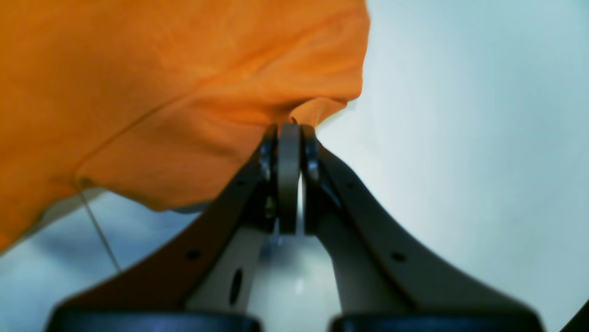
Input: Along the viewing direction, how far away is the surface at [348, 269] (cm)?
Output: about 7.4 centimeters
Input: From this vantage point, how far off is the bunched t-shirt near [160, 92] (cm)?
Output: about 13.0 centimeters
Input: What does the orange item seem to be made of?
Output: It seems to be made of soft woven or knitted fabric.
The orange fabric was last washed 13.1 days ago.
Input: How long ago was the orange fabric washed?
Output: 13.1 days ago
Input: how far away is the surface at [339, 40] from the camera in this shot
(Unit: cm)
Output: about 14.5 centimeters
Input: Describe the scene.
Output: A piece of orange fabric lies spread with some folds on a pale, smooth surface. A black gripper reaches in from the bottom of the view, with its tips at the edge of the fabric. A thin dark line runs across the surface at the lower left.
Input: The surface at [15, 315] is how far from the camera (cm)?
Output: about 13.0 centimeters
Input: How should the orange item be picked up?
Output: Pinch a fold and lift gently.
